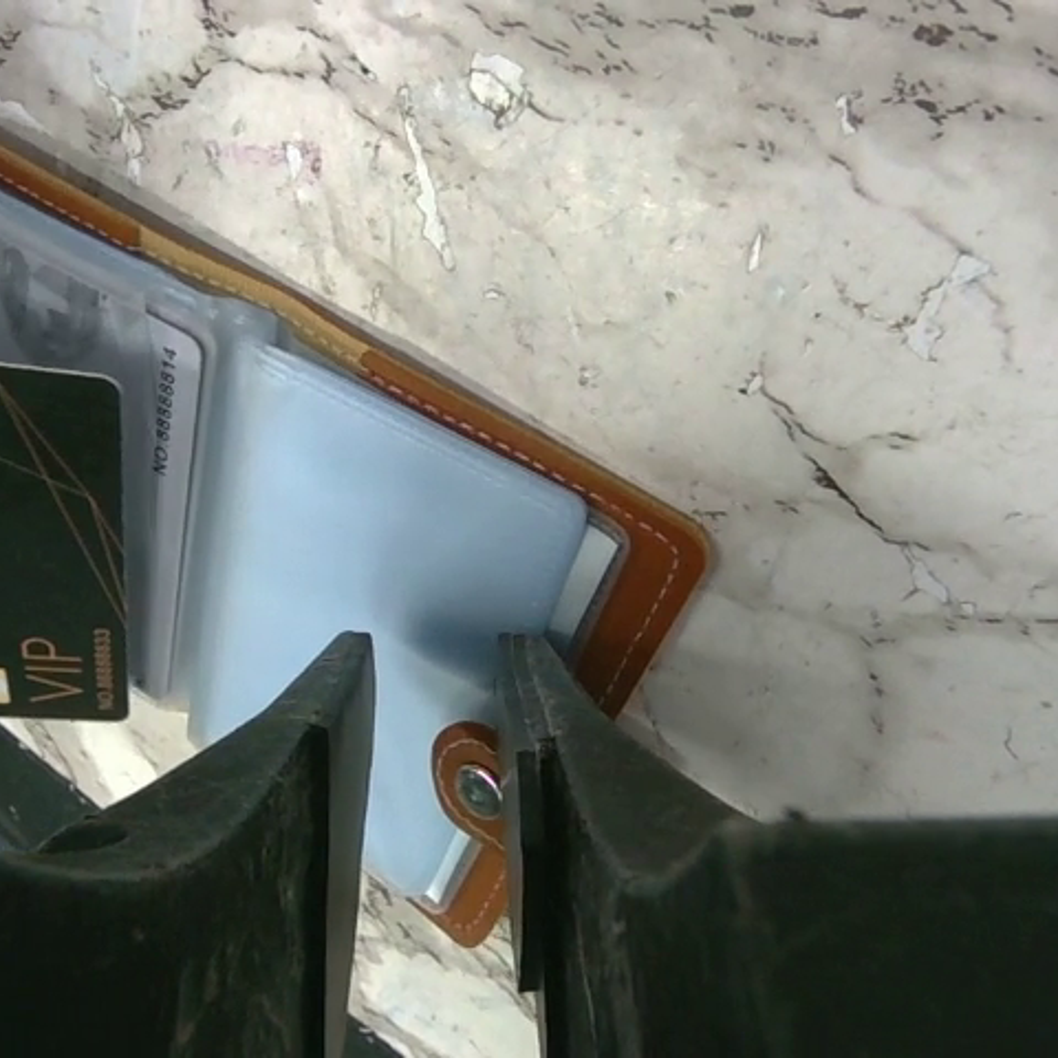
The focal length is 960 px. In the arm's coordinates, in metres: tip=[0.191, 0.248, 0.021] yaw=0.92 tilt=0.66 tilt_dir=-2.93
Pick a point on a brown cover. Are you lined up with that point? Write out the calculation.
Brown cover: at (660, 567)
Where the gripper would land, going straight down: (455, 638)
Offset right in the picture ≈ 0.031 m
Offset up in the picture ≈ 0.020 m
Picture right, in the arm's axes = (cos(yaw), sin(yaw)) = (cos(0.92), sin(0.92)) = (0.606, 0.796)
Picture up, in the arm's axes = (-sin(yaw), cos(yaw)) = (-0.796, 0.606)
Move = offset right × picture right + offset up × picture up = 0.031 × (0.606, 0.796) + 0.020 × (-0.796, 0.606) = (0.003, 0.037) m
Goal = tip + move = (0.191, 0.248) + (0.003, 0.037) = (0.194, 0.285) m
Length of the move = √(0.003² + 0.037²) = 0.037 m
Lined up (within 0.02 m)? 0.037 ≥ 0.02, so no
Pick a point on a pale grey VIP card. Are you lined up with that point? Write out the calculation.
Pale grey VIP card: at (38, 296)
Where the gripper would land, going straight down: (455, 638)
Offset right in the picture ≈ -0.075 m
Offset up in the picture ≈ 0.049 m
Picture right, in the arm's axes = (cos(yaw), sin(yaw)) = (cos(0.92), sin(0.92)) = (0.606, 0.796)
Picture up, in the arm's axes = (-sin(yaw), cos(yaw)) = (-0.796, 0.606)
Move = offset right × picture right + offset up × picture up = -0.075 × (0.606, 0.796) + 0.049 × (-0.796, 0.606) = (-0.084, -0.030) m
Goal = tip + move = (0.191, 0.248) + (-0.084, -0.030) = (0.107, 0.218) m
Length of the move = √((-0.084)² + (-0.030)²) = 0.089 m
Lined up (within 0.02 m)? 0.089 ≥ 0.02, so no
